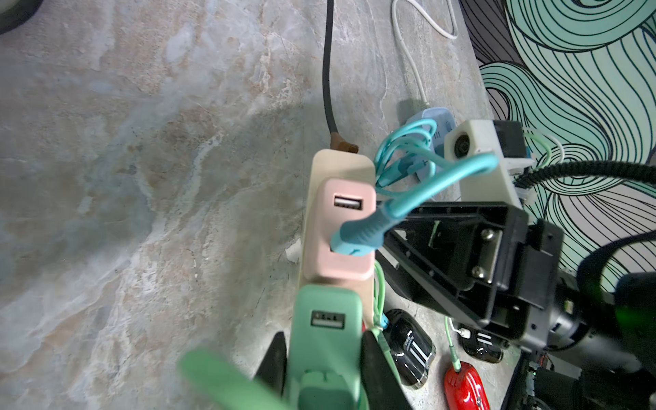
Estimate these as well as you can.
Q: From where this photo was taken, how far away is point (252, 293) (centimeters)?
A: Somewhere near 18.7 centimeters.
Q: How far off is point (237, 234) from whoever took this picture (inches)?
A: The camera is 7.3 inches from point (237, 234).
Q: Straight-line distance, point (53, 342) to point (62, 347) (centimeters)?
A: Roughly 0.5 centimeters.
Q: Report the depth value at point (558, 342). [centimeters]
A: 14.7 centimeters or so.
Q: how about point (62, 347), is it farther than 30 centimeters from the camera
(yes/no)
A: No
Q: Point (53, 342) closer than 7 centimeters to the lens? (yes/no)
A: No
